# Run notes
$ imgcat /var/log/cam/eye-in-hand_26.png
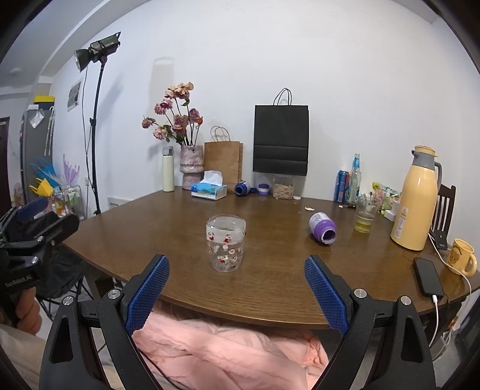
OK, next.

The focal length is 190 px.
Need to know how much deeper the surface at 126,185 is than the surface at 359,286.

roughly 95.1 centimetres

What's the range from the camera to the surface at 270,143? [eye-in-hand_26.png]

roughly 78.8 centimetres

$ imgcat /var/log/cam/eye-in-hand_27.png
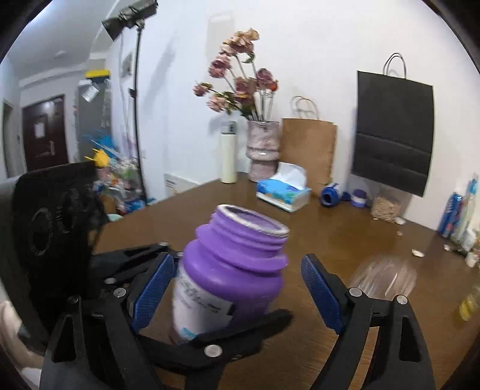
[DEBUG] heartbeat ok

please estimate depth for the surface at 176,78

roughly 93.1 centimetres

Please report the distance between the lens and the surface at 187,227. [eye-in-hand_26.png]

roughly 50.3 centimetres

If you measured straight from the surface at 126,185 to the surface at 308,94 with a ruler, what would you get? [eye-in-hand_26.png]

roughly 134.6 centimetres

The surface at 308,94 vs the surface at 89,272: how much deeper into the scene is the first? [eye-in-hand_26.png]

roughly 35.4 centimetres

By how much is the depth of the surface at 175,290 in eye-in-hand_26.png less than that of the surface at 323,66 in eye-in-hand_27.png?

19.8 centimetres

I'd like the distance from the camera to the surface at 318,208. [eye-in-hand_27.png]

roughly 52.2 centimetres

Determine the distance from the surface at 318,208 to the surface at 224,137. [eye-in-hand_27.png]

roughly 40.1 centimetres

